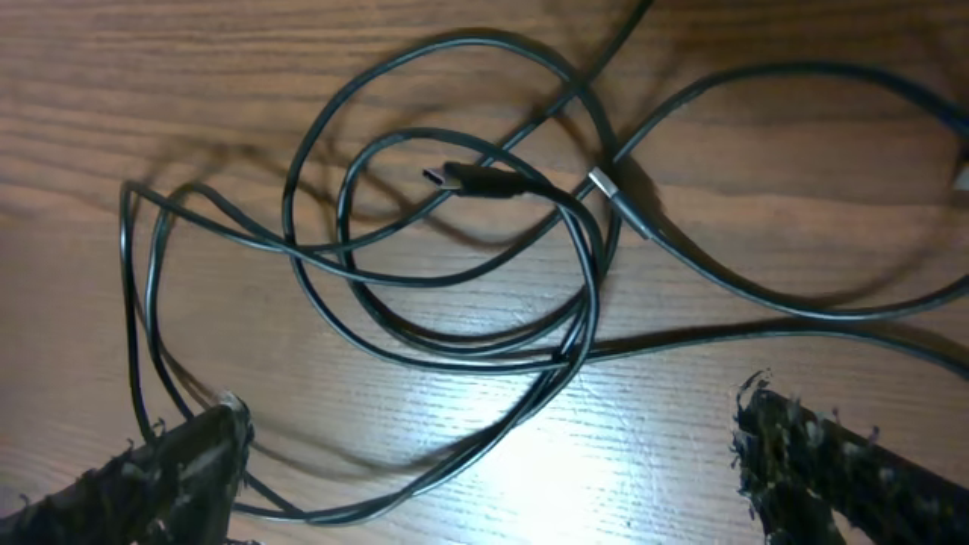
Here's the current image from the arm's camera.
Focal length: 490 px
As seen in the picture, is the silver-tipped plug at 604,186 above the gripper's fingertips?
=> yes
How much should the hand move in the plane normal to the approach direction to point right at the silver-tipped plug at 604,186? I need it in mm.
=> 46 millimetres to the right; 23 millimetres up
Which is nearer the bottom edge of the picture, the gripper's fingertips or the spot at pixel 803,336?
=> the gripper's fingertips
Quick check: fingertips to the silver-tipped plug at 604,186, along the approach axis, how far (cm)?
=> 10.9 centimetres
